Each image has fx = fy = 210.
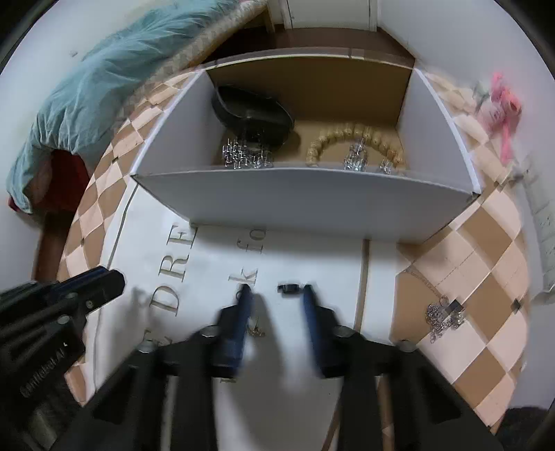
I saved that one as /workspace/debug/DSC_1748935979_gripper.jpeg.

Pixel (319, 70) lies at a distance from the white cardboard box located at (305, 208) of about 11.9 centimeters.
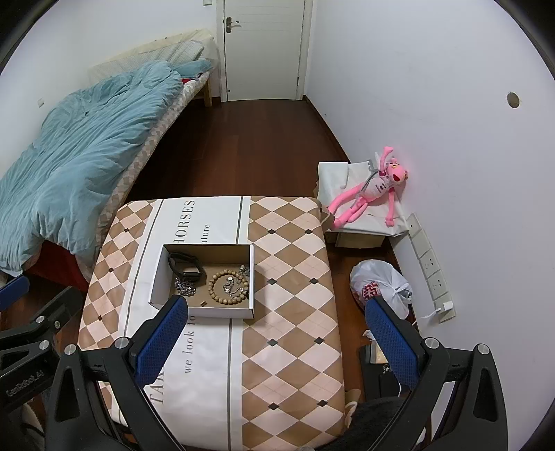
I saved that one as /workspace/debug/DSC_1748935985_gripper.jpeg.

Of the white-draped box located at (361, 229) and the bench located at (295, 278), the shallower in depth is the bench.
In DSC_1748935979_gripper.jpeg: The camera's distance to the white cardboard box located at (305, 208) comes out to 10.8 centimeters.
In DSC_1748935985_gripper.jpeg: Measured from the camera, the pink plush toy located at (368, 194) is 85.5 centimeters away.
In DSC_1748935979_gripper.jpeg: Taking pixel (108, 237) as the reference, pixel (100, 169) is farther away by 5.5 centimeters.
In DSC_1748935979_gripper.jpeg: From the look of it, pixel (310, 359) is 11.3 centimeters from the camera.
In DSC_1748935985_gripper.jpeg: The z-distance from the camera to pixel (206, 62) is 141.7 centimeters.
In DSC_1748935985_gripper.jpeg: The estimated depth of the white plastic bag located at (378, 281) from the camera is 72.4 centimeters.
